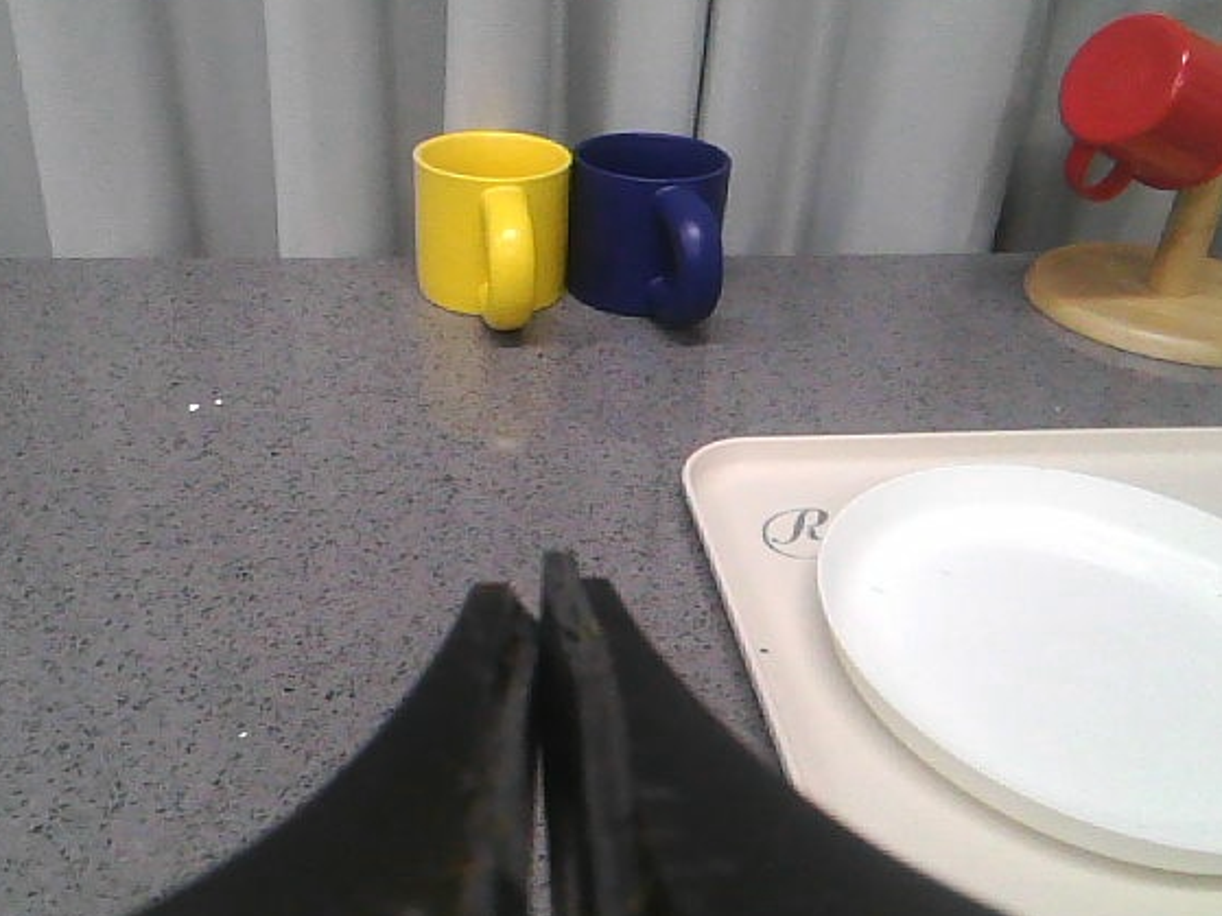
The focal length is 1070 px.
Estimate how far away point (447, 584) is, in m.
0.40
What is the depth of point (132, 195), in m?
0.65
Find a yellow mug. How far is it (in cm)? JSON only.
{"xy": [492, 184], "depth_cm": 55.7}
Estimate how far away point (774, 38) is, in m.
0.62
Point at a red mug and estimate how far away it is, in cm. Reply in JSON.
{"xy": [1148, 84], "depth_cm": 51.0}
